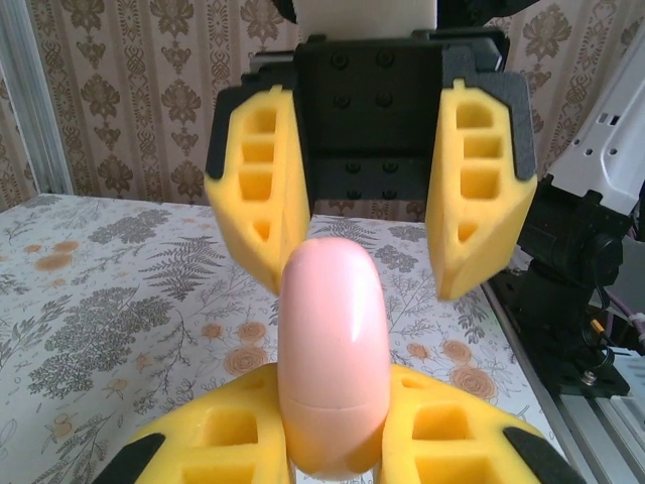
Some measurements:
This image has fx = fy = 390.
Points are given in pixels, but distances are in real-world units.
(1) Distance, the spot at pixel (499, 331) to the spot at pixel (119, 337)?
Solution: 38.2 centimetres.
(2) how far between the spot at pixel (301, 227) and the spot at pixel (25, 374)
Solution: 32.5 centimetres.
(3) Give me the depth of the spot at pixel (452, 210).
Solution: 10.6 centimetres.
